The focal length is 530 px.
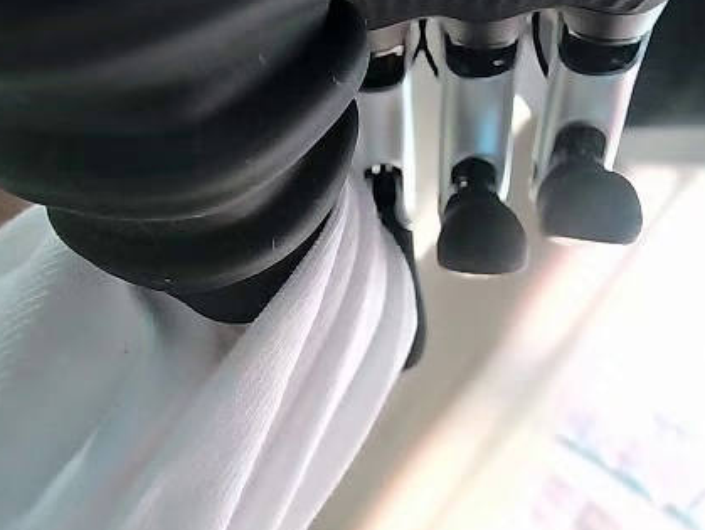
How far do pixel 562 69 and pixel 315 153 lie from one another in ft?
0.236

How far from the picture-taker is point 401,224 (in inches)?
4.59

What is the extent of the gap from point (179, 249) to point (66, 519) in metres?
0.056

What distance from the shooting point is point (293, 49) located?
0.064 metres

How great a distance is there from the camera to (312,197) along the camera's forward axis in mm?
79

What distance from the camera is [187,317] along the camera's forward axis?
9.2cm

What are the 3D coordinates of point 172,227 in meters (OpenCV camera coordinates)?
(-0.023, -0.005, 0.072)

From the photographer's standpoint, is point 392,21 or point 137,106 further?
point 392,21

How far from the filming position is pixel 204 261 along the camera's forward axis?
0.245ft

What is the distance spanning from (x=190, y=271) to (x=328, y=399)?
0.037m

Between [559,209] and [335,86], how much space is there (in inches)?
2.79

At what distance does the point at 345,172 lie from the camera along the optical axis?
0.284ft

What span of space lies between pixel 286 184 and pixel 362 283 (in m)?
0.030

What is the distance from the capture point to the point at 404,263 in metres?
0.112

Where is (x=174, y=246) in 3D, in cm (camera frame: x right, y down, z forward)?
(-2.4, -0.2, 7.4)

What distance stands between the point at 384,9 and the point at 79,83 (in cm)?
5.7

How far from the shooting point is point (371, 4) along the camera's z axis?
9.2 cm

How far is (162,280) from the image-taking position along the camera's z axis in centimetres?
7.7

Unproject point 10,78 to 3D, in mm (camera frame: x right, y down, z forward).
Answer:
(-30, -16, 51)

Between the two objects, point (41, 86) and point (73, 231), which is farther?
point (73, 231)

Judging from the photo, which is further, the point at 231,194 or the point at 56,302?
the point at 56,302
